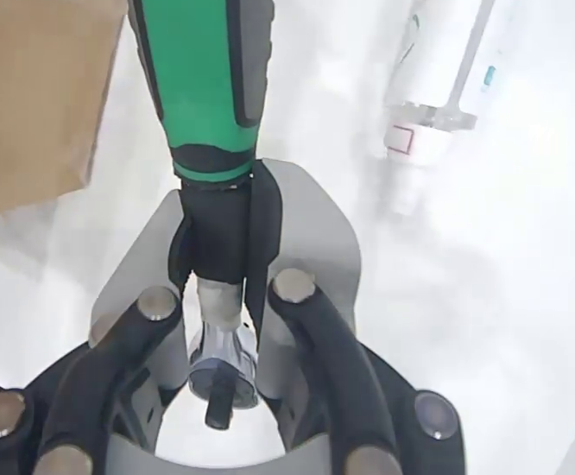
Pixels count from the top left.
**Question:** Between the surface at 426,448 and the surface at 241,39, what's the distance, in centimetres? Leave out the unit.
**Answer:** 7.5

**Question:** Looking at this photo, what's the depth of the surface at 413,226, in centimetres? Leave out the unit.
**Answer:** 23.7

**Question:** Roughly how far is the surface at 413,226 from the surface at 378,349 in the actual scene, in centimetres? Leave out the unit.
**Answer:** 7.8

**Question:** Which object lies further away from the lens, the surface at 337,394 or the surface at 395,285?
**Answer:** surface at 395,285

